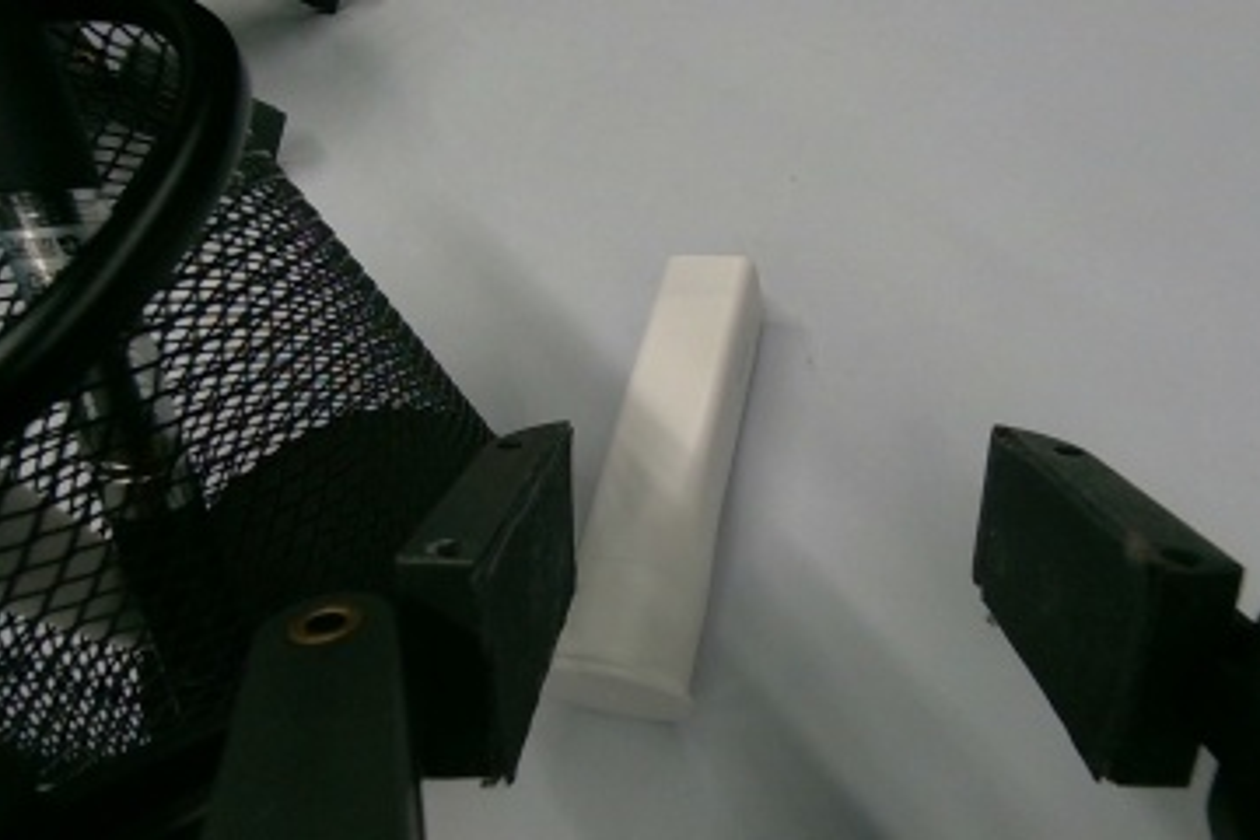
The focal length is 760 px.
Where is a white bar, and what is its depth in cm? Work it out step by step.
Position in the image: (673, 491)
Endpoints: (603, 470), (726, 494)
Span in the image = √((726 - 603)² + (494 - 470)²) = 125 px
True span ≈ 2.3 cm
Distance = focal length · true span / span in the image = 760 · 2.3 / 125 = 14.0 cm
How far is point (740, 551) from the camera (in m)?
0.14
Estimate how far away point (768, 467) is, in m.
0.15
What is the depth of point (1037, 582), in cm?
8.3
